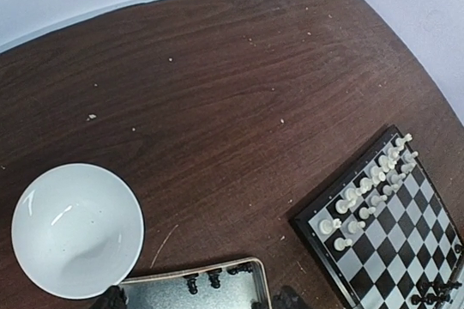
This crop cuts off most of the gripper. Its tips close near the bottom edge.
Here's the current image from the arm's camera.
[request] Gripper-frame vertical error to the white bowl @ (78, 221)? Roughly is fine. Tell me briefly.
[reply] Shift 9 cm down.
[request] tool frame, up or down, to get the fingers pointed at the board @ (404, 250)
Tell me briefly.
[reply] Shift down.
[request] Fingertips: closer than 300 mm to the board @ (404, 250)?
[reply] no
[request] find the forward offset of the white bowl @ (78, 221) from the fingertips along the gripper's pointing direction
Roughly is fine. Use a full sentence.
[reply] The approach-axis offset between the TCP and the white bowl @ (78, 221) is 16 cm.
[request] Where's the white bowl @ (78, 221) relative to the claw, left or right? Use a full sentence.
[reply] In this image, the white bowl @ (78, 221) sits on the gripper's left.
